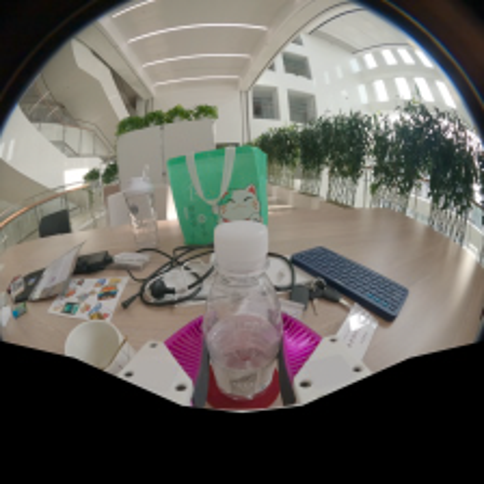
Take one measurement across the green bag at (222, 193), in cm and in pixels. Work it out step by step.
Actual size ~ 23.0 cm
Edge pixels: (176, 203), (263, 186)
Size in the image = sqrt((263 - 176)**2 + (203 - 186)**2) = 89 px
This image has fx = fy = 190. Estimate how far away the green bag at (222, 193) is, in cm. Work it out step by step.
Depth = focal length * actual size / size in the image = 190 * 23.0 / 89 = 49.1 cm
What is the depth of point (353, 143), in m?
1.980
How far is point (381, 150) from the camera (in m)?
1.624
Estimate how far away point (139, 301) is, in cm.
29.4
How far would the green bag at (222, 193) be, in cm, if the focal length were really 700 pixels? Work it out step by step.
Depth = focal length * actual size / size in the image = 700 * 23.0 / 89 = 180.9 cm
